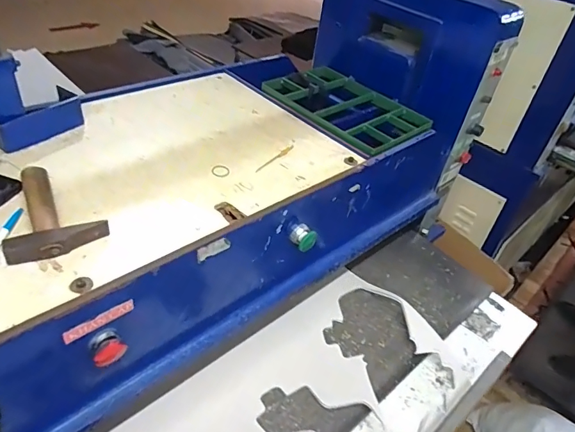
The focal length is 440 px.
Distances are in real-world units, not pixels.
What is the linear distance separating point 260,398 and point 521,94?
1269 mm

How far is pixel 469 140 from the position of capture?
1.01 m

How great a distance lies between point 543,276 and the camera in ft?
7.74

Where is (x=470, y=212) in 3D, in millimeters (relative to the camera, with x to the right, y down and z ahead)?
(691, -13, 1662)

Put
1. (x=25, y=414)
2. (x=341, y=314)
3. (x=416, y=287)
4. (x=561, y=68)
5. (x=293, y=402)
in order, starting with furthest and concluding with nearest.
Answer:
(x=561, y=68), (x=416, y=287), (x=341, y=314), (x=293, y=402), (x=25, y=414)

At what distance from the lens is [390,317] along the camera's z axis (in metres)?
0.89

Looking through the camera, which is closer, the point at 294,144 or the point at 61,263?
the point at 61,263

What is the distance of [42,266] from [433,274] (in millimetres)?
805

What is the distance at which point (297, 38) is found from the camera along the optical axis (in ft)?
8.14

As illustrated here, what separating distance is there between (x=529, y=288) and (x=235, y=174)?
2.17m

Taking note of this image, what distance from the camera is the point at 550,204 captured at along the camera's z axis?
6.799 feet

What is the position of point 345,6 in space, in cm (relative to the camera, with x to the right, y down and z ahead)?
(14.1, -50.8, 106.9)

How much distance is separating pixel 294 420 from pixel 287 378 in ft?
0.23

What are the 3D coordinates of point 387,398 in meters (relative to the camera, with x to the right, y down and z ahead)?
(0.174, 0.320, 0.770)

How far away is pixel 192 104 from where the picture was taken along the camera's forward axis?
0.86 m

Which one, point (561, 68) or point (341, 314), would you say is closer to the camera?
point (341, 314)

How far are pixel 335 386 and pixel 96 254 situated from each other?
451 millimetres

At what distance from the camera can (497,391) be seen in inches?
72.47

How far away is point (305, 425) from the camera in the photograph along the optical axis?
703 millimetres

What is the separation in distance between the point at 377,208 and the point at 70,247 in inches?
22.25

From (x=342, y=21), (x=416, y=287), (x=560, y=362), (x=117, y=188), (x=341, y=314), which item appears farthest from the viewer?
(x=560, y=362)

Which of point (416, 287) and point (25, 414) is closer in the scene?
point (25, 414)

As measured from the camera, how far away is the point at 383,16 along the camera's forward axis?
102.3 cm
